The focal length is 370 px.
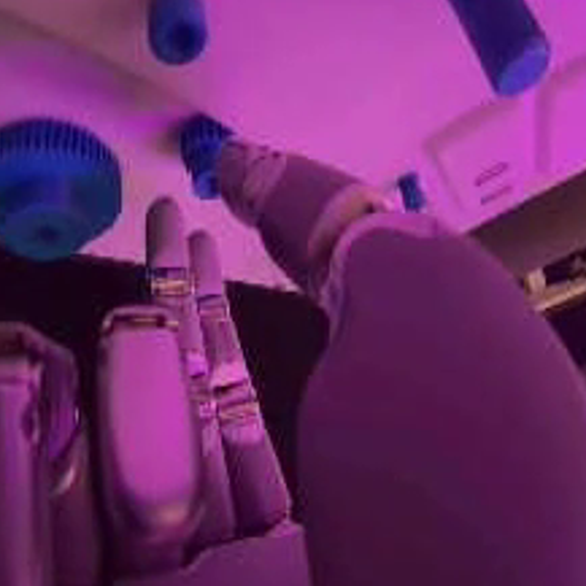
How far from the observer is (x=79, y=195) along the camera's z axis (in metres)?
0.120

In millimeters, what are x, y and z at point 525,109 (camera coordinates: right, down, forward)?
(118, -77, 156)

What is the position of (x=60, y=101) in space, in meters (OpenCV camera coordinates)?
(-0.070, -0.047, 0.092)

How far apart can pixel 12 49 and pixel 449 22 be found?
0.422 feet

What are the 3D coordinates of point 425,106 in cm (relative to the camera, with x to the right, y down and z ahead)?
(5.8, -6.6, 14.6)

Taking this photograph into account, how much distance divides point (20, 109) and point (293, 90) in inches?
3.45

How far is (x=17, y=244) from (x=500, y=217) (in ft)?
1.165

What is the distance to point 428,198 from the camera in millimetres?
231

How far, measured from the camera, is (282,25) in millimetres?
92

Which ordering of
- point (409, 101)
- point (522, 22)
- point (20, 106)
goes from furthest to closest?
point (409, 101), point (20, 106), point (522, 22)

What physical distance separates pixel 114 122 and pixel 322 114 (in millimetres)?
75

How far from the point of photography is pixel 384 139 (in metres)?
0.162

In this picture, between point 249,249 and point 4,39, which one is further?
point 249,249

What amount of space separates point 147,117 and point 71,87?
2.8cm

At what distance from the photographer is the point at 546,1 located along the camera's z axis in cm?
10.0

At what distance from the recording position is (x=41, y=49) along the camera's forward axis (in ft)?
0.244

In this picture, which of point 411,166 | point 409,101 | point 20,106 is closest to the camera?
point 20,106

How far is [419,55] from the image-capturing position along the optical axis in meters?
0.115

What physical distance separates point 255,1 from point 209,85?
0.028m

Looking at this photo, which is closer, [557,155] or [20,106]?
[20,106]

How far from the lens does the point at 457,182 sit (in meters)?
0.207

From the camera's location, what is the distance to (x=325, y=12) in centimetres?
9.1

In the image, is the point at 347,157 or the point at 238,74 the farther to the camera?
the point at 347,157
